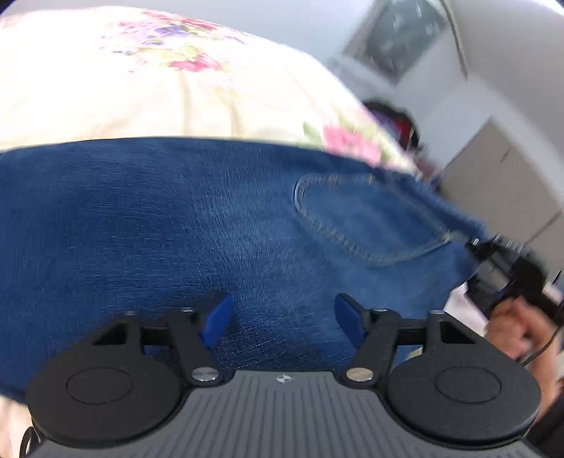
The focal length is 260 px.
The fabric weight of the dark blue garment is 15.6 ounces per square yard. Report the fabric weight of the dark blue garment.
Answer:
The dark blue garment's fabric weight is 15.6 ounces per square yard.
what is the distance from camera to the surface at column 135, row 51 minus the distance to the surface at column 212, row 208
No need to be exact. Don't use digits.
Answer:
one hundred twenty-three millimetres
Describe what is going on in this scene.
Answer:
A dark blue denim garment with a stitched pocket is spread over pale bedding with a floral print. At the right, a hand is working a second black gripper at the garment's edge, while the camera's own black gripper with blue-tipped jaws is at the bottom. The background is blurred.
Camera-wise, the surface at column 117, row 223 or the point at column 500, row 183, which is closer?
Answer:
the surface at column 117, row 223
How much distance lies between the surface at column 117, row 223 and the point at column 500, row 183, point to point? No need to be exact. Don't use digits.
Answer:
three thousand one hundred ten millimetres
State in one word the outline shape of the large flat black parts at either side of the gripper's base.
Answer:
Round
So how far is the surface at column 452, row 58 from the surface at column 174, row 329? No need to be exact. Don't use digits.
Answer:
three thousand five hundred fifty-nine millimetres
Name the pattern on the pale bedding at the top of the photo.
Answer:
Pink and purple floral print
